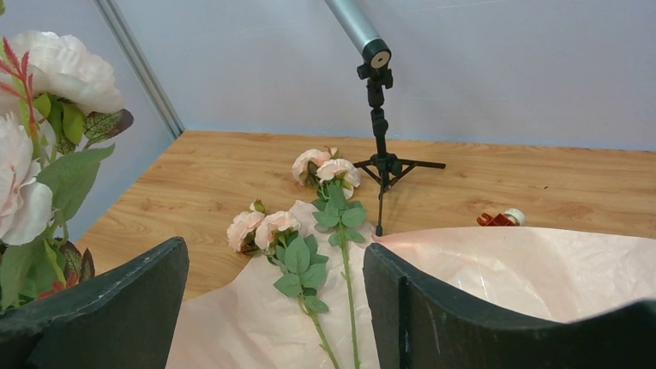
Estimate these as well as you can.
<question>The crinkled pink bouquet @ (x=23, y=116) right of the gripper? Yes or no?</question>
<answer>no</answer>
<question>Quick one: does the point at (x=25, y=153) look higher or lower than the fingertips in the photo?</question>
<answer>higher</answer>
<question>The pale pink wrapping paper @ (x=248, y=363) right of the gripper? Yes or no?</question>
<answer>no</answer>
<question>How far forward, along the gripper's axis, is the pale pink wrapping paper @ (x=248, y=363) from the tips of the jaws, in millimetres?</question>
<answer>about 58 mm</answer>
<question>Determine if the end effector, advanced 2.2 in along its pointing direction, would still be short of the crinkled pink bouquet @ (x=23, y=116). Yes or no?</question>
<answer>yes</answer>
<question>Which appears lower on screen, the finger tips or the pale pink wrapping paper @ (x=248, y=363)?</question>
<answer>the pale pink wrapping paper @ (x=248, y=363)</answer>
